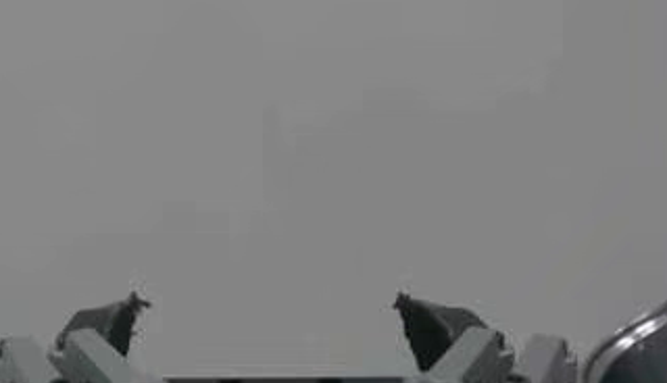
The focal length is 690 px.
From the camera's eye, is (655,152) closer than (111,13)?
No

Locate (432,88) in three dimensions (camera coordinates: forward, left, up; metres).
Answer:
(0.707, -0.097, 0.105)

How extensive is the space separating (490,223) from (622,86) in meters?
0.201

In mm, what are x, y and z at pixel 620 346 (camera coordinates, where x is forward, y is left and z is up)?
(486, -185, -101)

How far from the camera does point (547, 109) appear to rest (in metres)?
0.738

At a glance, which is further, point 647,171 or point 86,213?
point 647,171

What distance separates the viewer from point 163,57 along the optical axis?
2.139 ft

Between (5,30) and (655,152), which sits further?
(655,152)

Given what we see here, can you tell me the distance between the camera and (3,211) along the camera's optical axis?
64.0 cm

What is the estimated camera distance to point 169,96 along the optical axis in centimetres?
65.6

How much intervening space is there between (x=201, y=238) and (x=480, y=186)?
0.286m

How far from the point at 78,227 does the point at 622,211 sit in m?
0.550

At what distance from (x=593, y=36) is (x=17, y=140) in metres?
0.598

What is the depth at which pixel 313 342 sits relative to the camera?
700 mm

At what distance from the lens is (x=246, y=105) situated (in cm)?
67.0

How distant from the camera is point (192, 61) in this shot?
65.7cm

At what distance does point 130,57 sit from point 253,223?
0.669ft

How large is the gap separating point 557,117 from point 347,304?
289 mm

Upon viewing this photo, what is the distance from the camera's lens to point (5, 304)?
0.649 m

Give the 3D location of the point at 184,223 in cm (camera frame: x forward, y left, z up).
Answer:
(66.8, 14.8, -3.2)

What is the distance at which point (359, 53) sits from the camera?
688mm
